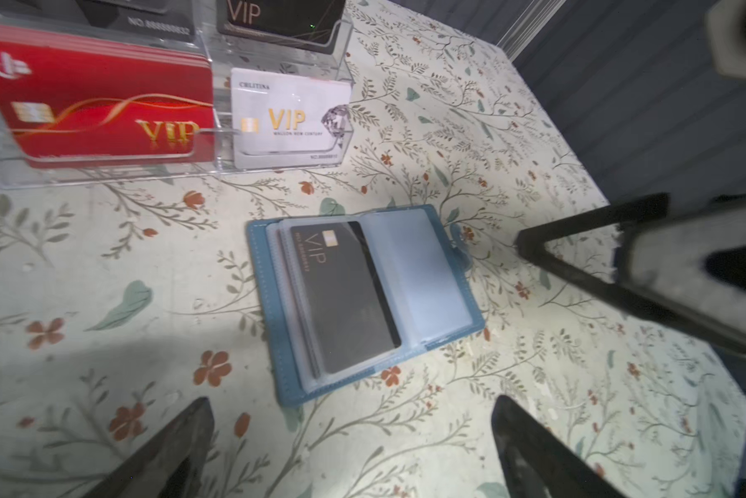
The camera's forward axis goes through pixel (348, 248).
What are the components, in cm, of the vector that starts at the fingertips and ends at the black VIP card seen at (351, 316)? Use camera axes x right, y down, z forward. [0.1, -1.4, 7.8]
